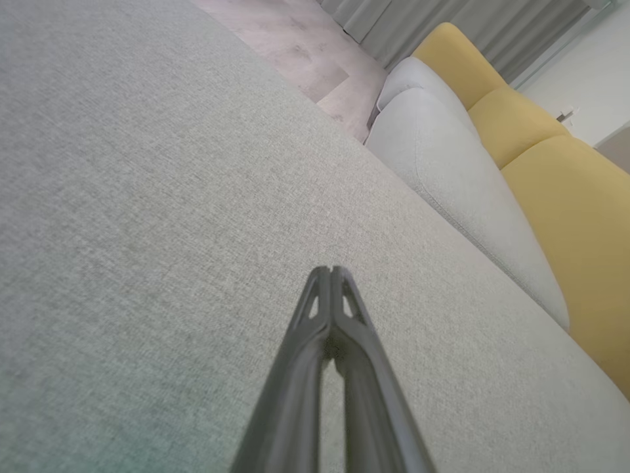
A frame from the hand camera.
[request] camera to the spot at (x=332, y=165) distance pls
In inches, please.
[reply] About 11.1 inches.
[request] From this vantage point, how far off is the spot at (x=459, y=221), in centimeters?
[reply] Close to 60.1 centimeters.
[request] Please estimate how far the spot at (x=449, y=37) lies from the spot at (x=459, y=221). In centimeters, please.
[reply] Just about 235.2 centimeters.
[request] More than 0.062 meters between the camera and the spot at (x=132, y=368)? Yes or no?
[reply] Yes.
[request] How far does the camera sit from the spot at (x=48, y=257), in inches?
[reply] 4.5 inches, roughly.
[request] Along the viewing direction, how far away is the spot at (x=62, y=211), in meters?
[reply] 0.126 meters, roughly.
